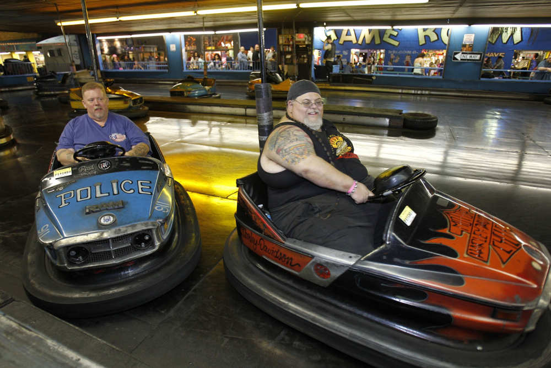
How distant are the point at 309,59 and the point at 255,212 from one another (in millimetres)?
12203

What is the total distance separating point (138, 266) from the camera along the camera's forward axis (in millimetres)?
1658

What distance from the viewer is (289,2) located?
738cm

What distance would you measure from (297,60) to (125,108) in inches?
309

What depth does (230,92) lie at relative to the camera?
437 inches

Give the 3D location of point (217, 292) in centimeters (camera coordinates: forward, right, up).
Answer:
(177, -31, -59)

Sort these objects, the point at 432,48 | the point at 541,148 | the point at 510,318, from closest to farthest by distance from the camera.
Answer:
the point at 510,318
the point at 541,148
the point at 432,48

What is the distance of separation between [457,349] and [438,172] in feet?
9.19

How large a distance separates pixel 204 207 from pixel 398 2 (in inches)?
255

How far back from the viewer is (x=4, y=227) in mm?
2441

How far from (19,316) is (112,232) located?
1.58 ft

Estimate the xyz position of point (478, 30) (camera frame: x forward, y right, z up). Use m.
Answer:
(10.86, 6.75, 5.11)

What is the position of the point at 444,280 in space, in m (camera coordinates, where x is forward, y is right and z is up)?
(1.14, 0.59, -0.33)

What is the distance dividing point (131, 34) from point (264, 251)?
17.6 metres

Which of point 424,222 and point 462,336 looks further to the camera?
point 424,222

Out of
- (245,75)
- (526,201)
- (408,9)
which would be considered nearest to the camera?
(526,201)

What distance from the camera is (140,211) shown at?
1677mm

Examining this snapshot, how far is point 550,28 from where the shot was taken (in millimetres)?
10859

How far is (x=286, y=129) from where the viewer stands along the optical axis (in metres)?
1.64

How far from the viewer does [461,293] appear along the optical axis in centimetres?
110

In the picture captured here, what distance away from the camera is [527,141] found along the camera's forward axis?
16.3 ft

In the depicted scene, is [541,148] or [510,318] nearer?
[510,318]

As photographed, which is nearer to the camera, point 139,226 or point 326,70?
point 139,226
